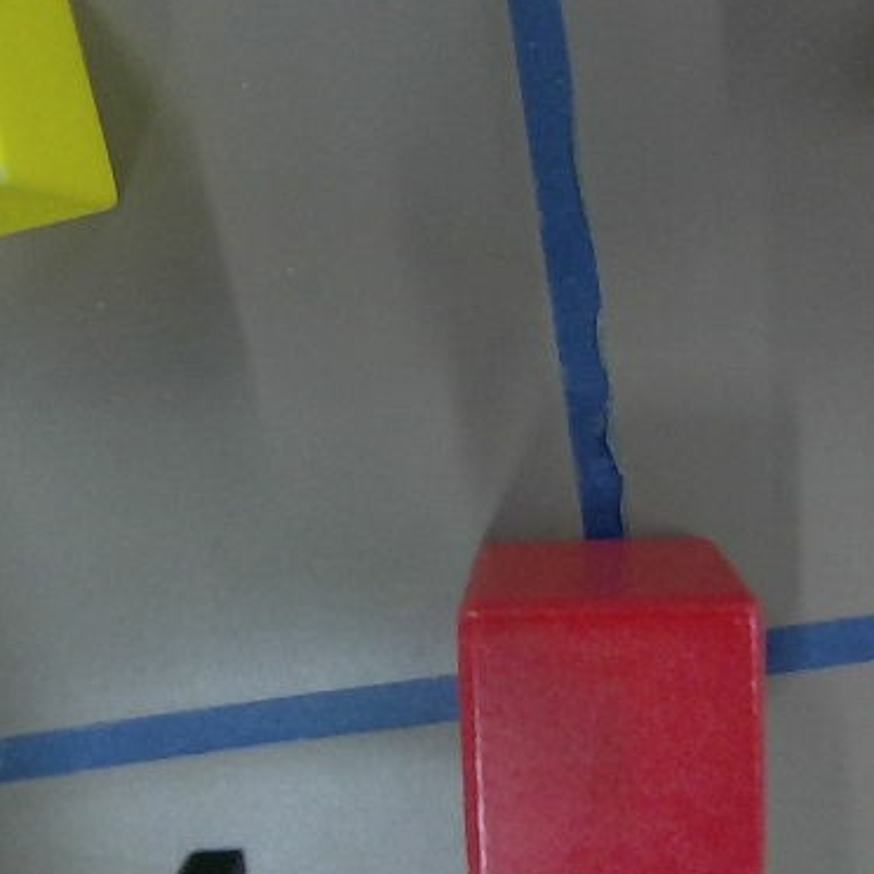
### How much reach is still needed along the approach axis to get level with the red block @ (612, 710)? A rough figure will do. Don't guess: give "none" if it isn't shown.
17 millimetres.

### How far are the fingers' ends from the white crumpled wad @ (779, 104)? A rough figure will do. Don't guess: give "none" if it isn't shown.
none

